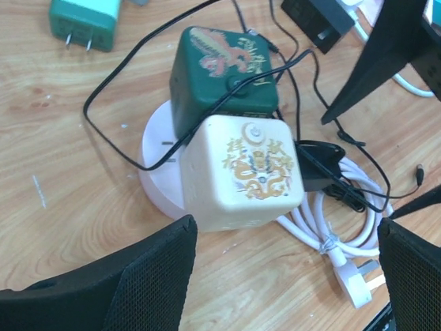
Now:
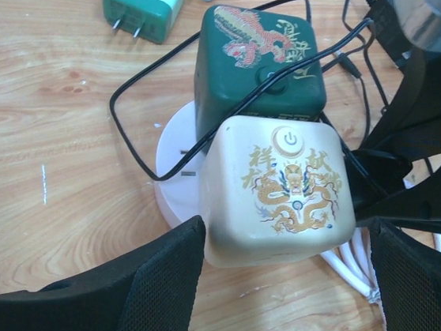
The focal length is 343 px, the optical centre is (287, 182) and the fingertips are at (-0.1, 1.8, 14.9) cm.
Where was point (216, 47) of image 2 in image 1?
[193, 62]
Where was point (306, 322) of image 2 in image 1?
[277, 263]
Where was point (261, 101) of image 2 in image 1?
[231, 103]
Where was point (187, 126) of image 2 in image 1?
[165, 123]
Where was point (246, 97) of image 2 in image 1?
[219, 100]
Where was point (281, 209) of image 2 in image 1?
[251, 182]
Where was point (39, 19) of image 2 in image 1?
out of view
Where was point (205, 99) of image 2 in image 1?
[185, 101]
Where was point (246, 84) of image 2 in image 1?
[219, 89]
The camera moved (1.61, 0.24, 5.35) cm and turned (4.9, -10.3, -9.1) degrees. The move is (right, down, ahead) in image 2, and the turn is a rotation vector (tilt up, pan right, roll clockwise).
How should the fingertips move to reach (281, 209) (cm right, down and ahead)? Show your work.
Same point in image 1: (251, 182)
Lens distortion: small
With the camera's turn undone = (251, 182) rotated by (-4.9, 10.3, 9.1) degrees = (311, 211)
Disparity in x = 311 - 281 = 30 px
Pixels from centre = 311 - 287 = 24 px
Depth = (focal length · move right - pixels from centre · move ahead) / disparity = (343 · 1.61 - 24 · 5.35) / 30 = (552.23 - 128.4) / 30 = 423.83 / 30 = 14.1 cm
Right of the camera = (x - centre x) · depth / focal length = (281 - 287) · 14.1 / 343 = -0.2 cm
Down from the camera = (y - centre y) · depth / focal length = (209 - 182) · 14.1 / 343 = 1.1 cm
From the fingertips = (right, down, depth) - fingertips = (-0.2, 1.1, 14.1) - (-0.1, 1.8, 14.9) = (-0.1, -0.7, -0.8) cm
Would the fingertips close on that exact spot? maybe
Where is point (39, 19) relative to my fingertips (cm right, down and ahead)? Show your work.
Same point in image 1: out of view, so can't triangulate
Depth by eye ≈ 21.5 cm
Right of the camera ≈ -15.8 cm
Down from the camera ≈ -10.4 cm
From the fingertips = (right, down, depth) - fingertips = (-15.8, -10.4, 21.5) - (-0.1, 1.8, 14.9) = (-15.7, -12.2, 6.6) cm
Would the fingertips close on that exact spot? no
